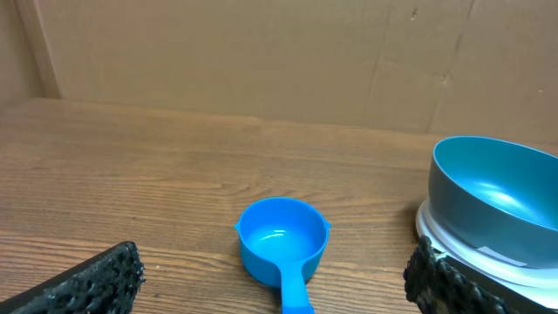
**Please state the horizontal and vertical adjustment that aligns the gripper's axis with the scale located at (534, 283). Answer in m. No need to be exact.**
0.23 metres right, then 0.14 metres down

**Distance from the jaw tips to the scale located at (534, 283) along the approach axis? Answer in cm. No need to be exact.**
around 11 centimetres

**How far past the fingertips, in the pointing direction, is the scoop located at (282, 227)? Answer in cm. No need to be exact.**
around 18 centimetres

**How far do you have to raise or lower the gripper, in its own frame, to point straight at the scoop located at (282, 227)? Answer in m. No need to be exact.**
0.13 metres down

